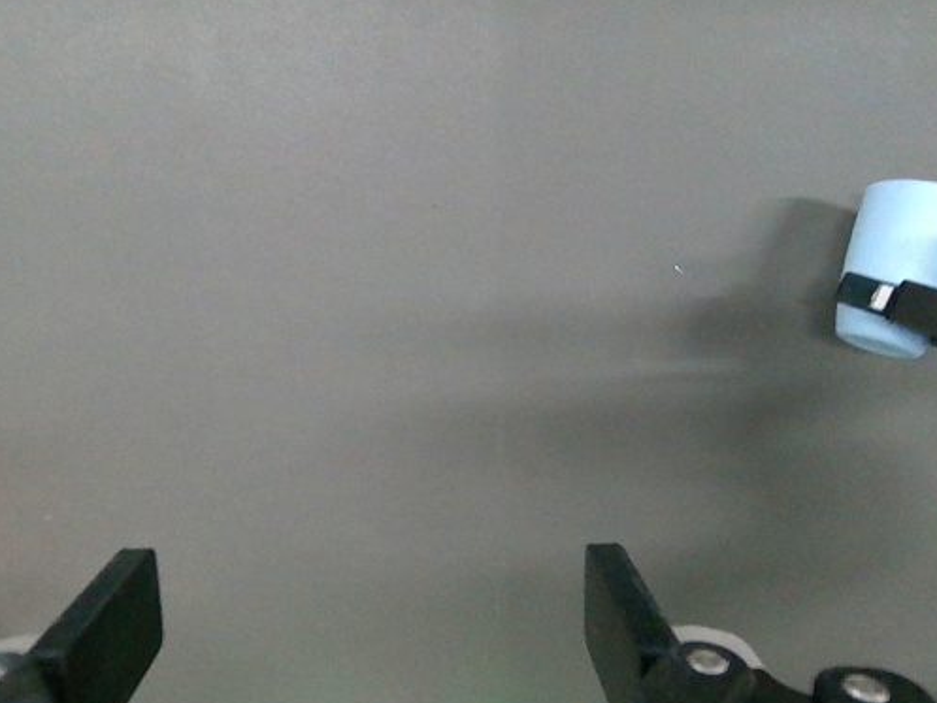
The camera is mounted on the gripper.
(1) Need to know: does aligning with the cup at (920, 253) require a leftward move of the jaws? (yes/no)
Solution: No
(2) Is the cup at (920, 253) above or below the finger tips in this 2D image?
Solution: Above
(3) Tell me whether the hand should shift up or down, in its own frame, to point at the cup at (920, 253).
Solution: Up
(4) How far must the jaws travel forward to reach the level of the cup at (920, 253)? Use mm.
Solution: 297 millimetres
